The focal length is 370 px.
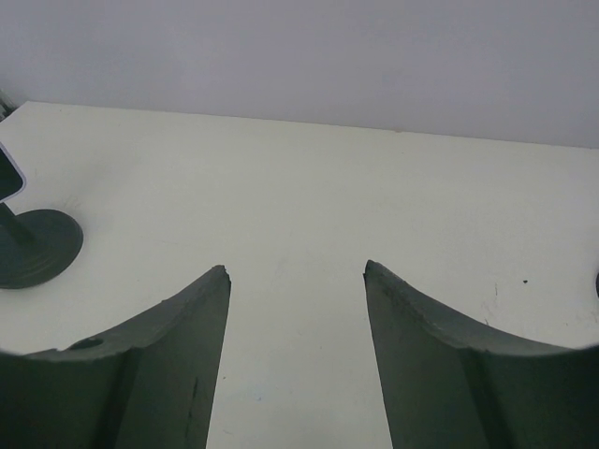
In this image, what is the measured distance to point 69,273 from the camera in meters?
0.431

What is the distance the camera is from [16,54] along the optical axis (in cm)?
62.3

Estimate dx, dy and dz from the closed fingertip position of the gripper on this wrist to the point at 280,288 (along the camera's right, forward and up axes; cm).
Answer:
(-2.0, 24.5, -4.6)

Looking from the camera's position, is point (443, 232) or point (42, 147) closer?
point (443, 232)

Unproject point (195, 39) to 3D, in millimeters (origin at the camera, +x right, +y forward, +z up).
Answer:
(-150, 515, 270)

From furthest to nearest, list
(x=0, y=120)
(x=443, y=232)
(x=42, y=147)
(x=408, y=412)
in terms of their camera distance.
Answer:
(x=0, y=120)
(x=42, y=147)
(x=443, y=232)
(x=408, y=412)

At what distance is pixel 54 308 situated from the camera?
15.87 inches

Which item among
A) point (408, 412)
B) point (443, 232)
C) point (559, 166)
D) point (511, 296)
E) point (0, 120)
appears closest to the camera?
point (408, 412)

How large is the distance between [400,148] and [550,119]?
19.3 centimetres

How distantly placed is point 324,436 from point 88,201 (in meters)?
0.432

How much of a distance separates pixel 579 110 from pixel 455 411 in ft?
1.767

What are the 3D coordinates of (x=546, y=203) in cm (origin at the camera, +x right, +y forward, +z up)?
(29.5, 43.5, 3.1)

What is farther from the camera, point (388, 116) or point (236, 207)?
point (388, 116)

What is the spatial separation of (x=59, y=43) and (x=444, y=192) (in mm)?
633

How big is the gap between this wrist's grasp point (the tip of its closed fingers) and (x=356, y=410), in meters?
0.220

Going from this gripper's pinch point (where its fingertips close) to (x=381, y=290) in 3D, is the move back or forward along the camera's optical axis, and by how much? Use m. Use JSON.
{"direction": "back", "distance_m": 0.029}

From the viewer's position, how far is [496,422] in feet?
0.186

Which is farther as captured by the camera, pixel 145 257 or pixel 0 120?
pixel 0 120

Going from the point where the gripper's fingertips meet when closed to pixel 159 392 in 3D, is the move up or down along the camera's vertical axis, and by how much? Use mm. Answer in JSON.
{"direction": "down", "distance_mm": 17}

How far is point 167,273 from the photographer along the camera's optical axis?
41.9 cm

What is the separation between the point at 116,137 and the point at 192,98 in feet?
0.462

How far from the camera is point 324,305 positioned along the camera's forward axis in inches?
14.84

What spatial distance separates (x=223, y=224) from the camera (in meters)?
0.457

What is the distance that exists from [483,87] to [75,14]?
0.586m

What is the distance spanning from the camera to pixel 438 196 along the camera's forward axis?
1.496 ft

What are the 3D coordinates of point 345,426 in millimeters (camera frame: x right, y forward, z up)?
(38, 306, -166)

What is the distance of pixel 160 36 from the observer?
1.724ft
